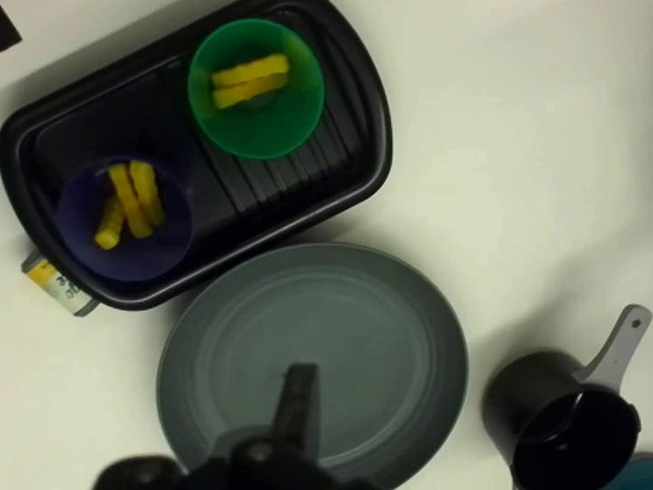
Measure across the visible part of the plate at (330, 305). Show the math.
True size ≈ 24.4 cm
Edge pixels: (165, 346), (466, 377)
Size in pixels = √((466 − 165)² + (377 − 346)²) = 303 px
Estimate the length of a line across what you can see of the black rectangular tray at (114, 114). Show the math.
True size ≈ 25.5 cm
Edge pixels: (31, 236), (373, 64)
Size in pixels = √((373 − 31)² + (236 − 64)²) = 383 px
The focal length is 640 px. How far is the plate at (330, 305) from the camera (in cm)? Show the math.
Depth = focal length × true size / size in pixels = 640 × 24.4 / 303 = 51.5 cm
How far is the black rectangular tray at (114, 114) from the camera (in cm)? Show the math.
Depth = focal length × true size / size in pixels = 640 × 25.5 / 383 = 42.6 cm
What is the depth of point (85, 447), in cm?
53.2
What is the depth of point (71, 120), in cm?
43.1
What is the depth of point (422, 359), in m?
0.554
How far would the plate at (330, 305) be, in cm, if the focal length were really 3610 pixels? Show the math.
Depth = focal length × true size / size in pixels = 3610 × 24.4 / 303 = 290.7 cm
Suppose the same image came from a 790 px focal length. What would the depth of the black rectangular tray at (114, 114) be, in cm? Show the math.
Depth = focal length × true size / size in pixels = 790 × 25.5 / 383 = 52.6 cm
